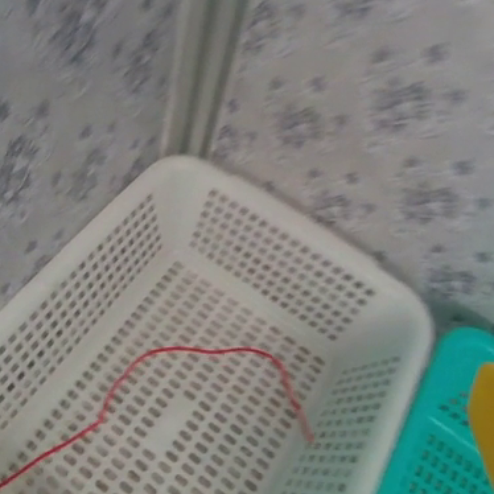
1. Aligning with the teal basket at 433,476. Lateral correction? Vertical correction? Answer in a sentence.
Correction is 7.5 in to the right and 12.9 in down.
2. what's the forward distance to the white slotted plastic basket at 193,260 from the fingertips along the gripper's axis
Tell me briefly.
14.4 in more.
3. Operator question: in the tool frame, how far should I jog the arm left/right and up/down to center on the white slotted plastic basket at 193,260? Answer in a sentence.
In the tool frame, pointing the fingers straight at the white slotted plastic basket at 193,260 calls for a shift of 0.6 in to the left and 8.0 in down.
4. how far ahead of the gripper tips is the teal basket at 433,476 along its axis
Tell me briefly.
8.9 in more.
